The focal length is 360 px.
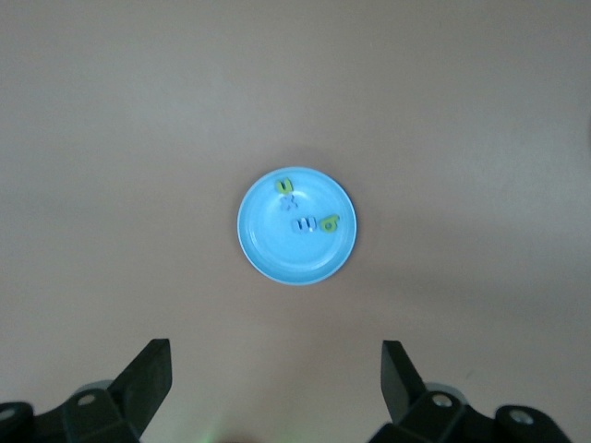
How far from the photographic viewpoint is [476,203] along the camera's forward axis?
59.9 centimetres

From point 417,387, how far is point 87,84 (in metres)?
0.695

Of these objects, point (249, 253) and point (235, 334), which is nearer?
point (249, 253)

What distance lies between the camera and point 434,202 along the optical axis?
1.980 feet

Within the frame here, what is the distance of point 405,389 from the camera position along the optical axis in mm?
115

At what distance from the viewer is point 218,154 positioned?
612 millimetres

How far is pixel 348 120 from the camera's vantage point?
23.18 inches

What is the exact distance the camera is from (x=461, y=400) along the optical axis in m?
0.105

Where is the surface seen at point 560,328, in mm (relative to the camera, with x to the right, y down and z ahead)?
(465, 182, 628)

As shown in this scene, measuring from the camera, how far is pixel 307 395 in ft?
2.238

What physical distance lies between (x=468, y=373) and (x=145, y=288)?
61.8cm

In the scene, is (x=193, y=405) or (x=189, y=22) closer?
(x=189, y=22)

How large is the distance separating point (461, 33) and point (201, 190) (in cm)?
49.1

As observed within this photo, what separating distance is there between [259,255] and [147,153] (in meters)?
0.262

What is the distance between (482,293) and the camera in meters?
0.626

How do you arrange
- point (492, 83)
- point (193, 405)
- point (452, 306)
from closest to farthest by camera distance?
point (492, 83), point (452, 306), point (193, 405)

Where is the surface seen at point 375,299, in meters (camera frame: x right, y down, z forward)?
(0.137, 0.132, 0.640)

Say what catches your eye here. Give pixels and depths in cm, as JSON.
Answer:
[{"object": "round sky-blue plate", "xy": [277, 258], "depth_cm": 62.9}]
